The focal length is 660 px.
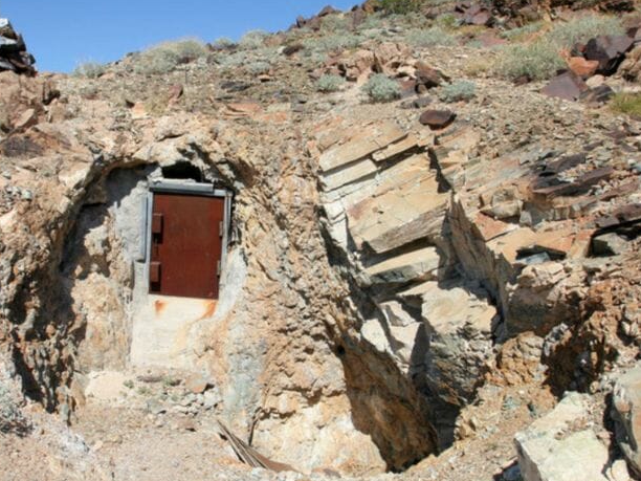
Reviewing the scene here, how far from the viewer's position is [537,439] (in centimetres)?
448

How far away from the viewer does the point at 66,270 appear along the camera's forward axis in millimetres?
8537

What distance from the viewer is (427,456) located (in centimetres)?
813

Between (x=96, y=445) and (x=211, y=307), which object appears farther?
(x=211, y=307)

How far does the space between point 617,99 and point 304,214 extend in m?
4.17

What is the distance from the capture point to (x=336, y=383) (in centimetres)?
946

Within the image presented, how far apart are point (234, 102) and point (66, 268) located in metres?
3.52

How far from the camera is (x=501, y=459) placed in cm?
499

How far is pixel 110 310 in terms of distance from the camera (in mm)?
8940

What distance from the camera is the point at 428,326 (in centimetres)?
723

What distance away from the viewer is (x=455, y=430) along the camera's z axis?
21.8ft

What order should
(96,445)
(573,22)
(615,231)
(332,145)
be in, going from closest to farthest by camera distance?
(615,231) < (96,445) < (332,145) < (573,22)

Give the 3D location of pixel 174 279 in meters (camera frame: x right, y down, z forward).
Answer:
(-2.16, 0.57, 9.54)

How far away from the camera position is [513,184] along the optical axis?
6.96 metres

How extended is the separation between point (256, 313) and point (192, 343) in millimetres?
1027

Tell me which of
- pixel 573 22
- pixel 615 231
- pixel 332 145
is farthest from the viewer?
pixel 573 22

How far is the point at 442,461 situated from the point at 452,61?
24.1ft

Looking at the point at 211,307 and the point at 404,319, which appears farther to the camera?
the point at 211,307

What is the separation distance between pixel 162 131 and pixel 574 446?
22.5ft

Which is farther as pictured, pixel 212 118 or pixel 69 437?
pixel 212 118

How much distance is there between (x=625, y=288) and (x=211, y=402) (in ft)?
18.4

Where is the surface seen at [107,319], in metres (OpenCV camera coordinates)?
(-2.94, 1.08, 8.85)

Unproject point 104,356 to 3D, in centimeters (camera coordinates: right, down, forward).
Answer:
(-294, 158, 870)
